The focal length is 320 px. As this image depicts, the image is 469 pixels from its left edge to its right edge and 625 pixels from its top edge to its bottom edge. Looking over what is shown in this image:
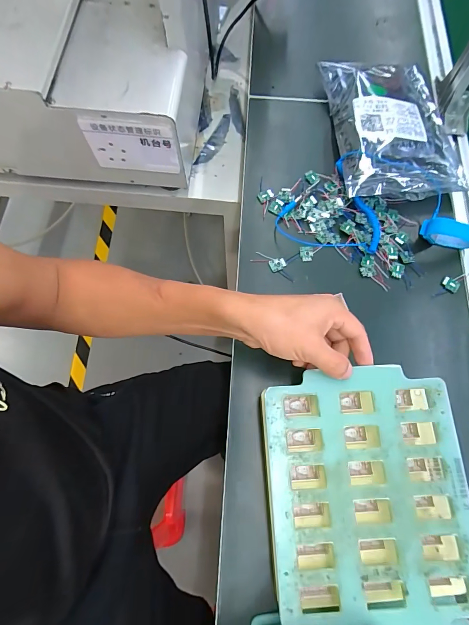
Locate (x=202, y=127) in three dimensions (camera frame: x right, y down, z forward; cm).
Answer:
(-5.7, -33.5, 60.7)

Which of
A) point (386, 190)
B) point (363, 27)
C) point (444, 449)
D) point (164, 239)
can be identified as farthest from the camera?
point (164, 239)

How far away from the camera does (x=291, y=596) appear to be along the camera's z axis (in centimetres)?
26.2

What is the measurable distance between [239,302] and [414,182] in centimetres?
31.1

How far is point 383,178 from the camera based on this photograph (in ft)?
1.383

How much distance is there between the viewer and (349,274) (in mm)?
421

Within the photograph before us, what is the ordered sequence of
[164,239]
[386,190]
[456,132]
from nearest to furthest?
[386,190], [456,132], [164,239]

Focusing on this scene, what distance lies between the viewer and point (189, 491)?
0.981 m

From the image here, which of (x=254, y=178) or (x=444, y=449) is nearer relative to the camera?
(x=444, y=449)

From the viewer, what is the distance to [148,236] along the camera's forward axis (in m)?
1.316

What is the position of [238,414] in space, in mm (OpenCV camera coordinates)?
(5, 121, 375)

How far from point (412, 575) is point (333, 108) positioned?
58.3 centimetres

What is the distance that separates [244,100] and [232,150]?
129 millimetres

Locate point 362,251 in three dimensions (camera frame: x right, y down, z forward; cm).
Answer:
(16.9, -7.9, 42.5)

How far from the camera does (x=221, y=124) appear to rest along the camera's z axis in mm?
613

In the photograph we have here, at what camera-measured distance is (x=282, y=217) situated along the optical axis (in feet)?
1.464

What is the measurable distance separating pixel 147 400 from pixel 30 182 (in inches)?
16.36

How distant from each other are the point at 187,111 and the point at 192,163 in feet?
0.302

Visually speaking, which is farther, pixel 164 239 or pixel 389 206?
pixel 164 239

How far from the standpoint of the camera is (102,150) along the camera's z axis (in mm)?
475

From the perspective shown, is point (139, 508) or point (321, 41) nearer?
point (139, 508)

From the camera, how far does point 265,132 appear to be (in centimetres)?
48.5

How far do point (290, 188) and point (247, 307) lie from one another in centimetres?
24.4
